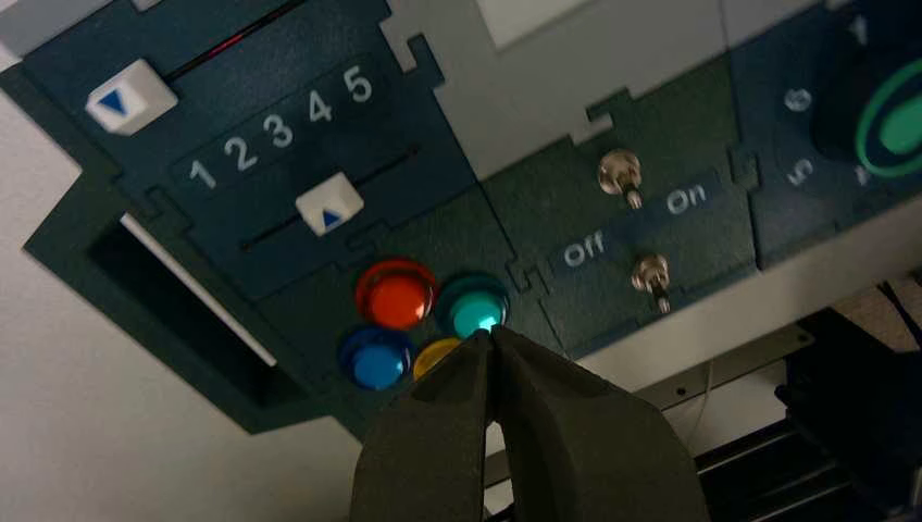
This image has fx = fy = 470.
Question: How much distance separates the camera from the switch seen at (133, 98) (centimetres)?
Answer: 12.9

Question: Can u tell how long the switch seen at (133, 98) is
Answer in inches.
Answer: 0.8

